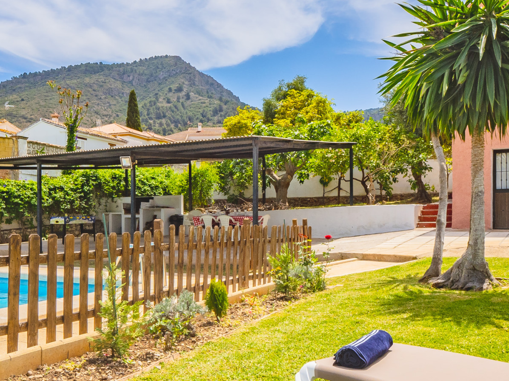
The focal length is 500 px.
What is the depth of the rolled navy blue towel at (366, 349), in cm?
263.3
